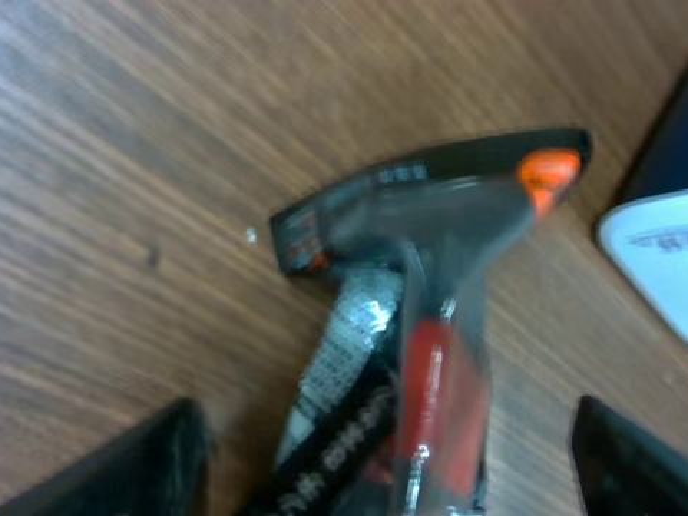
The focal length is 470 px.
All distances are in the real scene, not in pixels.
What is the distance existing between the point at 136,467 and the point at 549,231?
0.124 meters

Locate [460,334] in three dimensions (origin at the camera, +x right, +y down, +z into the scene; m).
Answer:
(0.023, 0.015, 0.088)

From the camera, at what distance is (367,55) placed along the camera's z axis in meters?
0.115

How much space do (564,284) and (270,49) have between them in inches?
4.35

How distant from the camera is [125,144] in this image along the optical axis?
3.79 inches

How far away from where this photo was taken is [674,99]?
0.535 feet

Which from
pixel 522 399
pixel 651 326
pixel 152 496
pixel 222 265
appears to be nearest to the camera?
pixel 152 496

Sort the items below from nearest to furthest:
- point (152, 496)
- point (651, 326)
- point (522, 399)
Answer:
point (152, 496) < point (522, 399) < point (651, 326)

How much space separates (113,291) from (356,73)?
7.4cm

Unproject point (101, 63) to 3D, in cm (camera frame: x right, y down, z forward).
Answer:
(-4.7, -3.8, 9.4)

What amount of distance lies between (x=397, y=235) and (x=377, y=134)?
35 millimetres

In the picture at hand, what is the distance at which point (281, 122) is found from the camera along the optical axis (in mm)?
108

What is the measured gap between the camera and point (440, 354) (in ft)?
0.275

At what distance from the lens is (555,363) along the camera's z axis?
5.68 inches

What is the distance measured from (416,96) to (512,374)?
86 mm

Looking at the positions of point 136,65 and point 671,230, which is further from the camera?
point 671,230

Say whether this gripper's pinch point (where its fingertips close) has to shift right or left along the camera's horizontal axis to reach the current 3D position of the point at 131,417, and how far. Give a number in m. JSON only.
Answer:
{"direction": "left", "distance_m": 0.051}

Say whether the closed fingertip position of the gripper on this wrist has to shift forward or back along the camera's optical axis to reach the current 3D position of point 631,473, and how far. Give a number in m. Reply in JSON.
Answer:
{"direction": "back", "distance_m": 0.028}

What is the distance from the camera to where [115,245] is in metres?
0.096

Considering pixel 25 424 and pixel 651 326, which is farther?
pixel 651 326

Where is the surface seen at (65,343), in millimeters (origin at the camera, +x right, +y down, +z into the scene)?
(-53, 16, 94)

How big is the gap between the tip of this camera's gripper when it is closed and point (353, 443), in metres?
0.008

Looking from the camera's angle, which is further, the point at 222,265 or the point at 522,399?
the point at 522,399

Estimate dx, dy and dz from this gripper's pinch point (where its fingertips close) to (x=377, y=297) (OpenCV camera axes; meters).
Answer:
(0.000, -0.025, 0.008)

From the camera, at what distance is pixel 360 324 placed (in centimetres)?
10.3

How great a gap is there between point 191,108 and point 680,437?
21.0 centimetres

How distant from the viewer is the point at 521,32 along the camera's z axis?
0.134 meters
